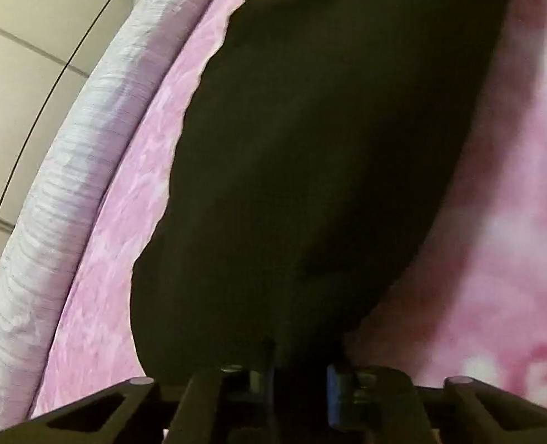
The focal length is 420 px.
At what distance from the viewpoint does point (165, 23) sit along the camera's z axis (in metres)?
0.72

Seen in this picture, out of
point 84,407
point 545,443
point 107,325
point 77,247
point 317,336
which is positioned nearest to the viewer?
point 545,443

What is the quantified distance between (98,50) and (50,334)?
6.024 ft

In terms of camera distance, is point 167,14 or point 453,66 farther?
point 167,14

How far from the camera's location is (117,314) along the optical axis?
16.76 inches

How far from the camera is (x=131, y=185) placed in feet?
1.91

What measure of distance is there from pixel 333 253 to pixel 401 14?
10.3cm

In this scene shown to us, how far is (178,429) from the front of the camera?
74 millimetres

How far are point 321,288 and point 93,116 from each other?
2.271 ft

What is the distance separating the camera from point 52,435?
0.216 feet

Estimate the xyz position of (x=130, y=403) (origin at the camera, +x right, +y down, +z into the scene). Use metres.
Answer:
(-0.033, 0.040, 0.083)

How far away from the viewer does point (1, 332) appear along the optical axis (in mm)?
650

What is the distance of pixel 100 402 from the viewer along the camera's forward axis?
0.08 metres

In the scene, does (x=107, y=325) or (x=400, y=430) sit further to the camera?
(x=107, y=325)

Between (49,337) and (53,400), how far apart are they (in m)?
0.16

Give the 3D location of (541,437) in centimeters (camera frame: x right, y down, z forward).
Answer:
(5.0, 4.0, 5.9)

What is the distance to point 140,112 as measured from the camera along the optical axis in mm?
723
